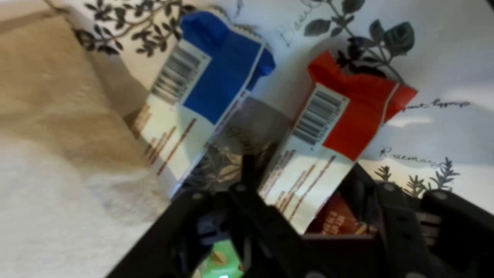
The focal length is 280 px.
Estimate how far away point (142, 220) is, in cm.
14.3
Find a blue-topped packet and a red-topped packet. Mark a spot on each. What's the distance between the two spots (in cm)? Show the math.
Blue-topped packet: pixel (220, 59), depth ≈ 12.4 cm
Red-topped packet: pixel (354, 102), depth ≈ 12.5 cm
Offset in the image plane ≈ 6.2 cm
Depth offset = 12.5 − 12.4 = 0.1 cm
Straight-line distance = √(offset in the image plane² + depth offset²) = √(6.2² + 0.1²) = 6.2 cm
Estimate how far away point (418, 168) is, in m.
0.15
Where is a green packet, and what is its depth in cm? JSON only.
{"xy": [222, 266], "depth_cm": 18.8}
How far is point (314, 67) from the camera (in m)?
0.13
